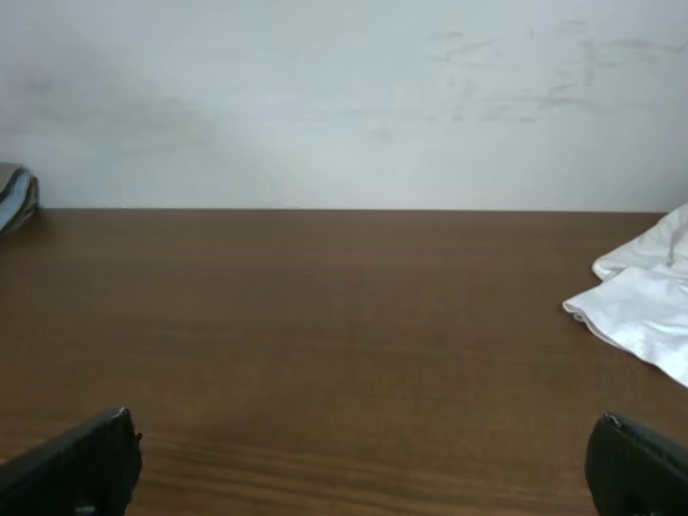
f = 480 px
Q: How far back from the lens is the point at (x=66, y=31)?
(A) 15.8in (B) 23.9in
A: B
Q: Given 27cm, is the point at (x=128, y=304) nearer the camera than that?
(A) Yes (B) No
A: B
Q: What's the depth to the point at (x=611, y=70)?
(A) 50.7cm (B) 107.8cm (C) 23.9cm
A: A
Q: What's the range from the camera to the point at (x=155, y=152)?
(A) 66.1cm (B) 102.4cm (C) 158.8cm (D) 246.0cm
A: A
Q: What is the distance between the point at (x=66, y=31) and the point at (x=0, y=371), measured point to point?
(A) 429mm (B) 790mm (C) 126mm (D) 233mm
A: A
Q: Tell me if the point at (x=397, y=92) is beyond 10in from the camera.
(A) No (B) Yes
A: B
